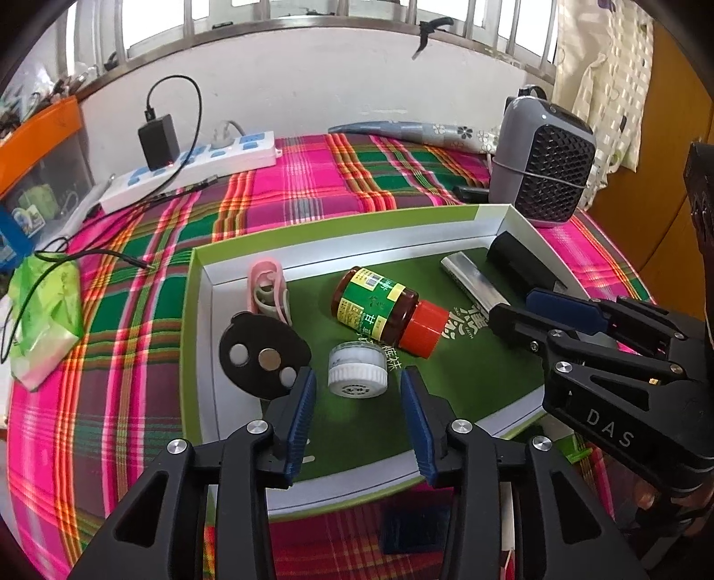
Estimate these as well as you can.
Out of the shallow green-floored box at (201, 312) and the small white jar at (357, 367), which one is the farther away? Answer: the shallow green-floored box
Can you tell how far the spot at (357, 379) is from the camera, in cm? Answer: approx. 11.3 cm
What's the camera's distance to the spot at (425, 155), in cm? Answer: approx. 33.3 cm
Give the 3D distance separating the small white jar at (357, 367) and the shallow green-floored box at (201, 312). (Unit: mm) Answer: approx. 94 mm
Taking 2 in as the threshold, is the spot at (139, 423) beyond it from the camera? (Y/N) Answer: Y
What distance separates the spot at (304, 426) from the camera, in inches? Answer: approx. 3.5 in
